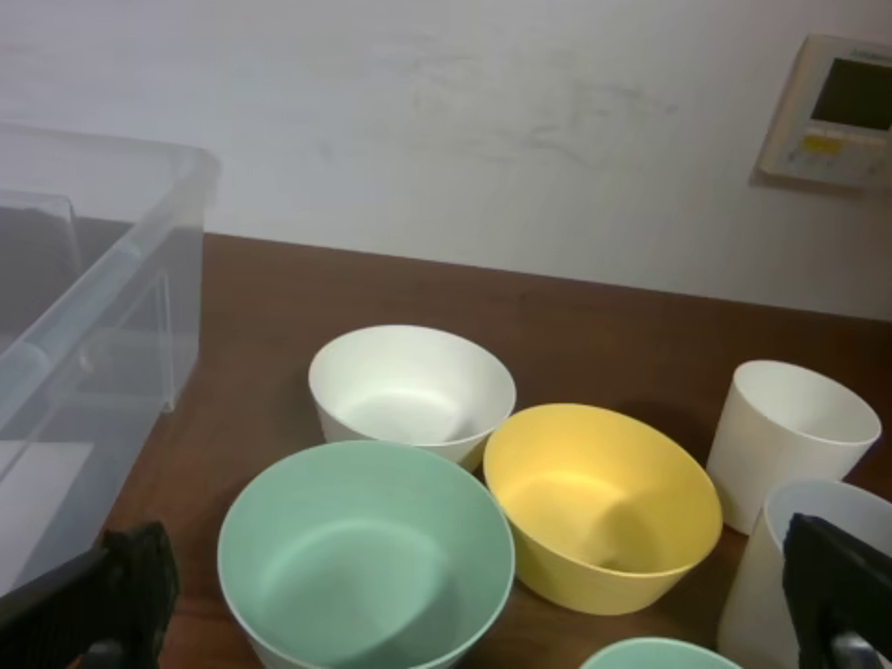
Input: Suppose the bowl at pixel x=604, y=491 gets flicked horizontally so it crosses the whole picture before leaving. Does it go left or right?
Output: Left
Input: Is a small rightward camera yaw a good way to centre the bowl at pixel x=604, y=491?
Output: Yes
